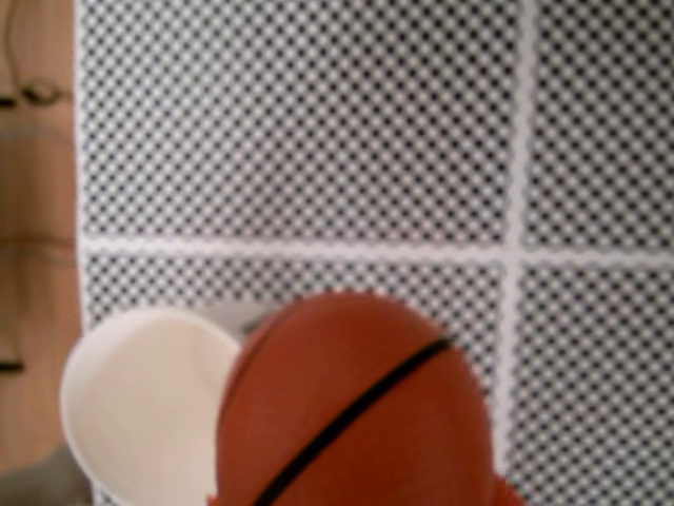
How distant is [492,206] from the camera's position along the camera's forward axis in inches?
8.91

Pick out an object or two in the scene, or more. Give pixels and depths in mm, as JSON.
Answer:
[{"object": "checkerboard mat", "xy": [316, 137], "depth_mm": 227}]

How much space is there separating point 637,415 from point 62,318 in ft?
3.728

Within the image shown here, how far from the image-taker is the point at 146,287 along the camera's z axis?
246mm

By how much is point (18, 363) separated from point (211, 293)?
108.2cm

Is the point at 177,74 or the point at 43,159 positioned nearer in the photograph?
the point at 177,74

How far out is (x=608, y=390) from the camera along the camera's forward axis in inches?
9.05

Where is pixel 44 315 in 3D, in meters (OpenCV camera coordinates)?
(-0.750, 0.149, 0.942)

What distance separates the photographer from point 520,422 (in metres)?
0.237

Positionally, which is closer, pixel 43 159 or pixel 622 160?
pixel 622 160

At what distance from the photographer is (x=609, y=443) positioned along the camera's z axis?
231mm

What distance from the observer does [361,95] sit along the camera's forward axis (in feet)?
0.729

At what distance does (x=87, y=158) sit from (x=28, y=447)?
3.809ft

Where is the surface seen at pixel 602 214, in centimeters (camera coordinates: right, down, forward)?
(16.2, -2.6, 22.1)

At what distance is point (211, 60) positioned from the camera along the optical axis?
228mm

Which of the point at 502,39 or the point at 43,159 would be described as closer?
the point at 502,39

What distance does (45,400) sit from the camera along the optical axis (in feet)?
3.155

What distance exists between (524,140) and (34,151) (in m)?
1.122
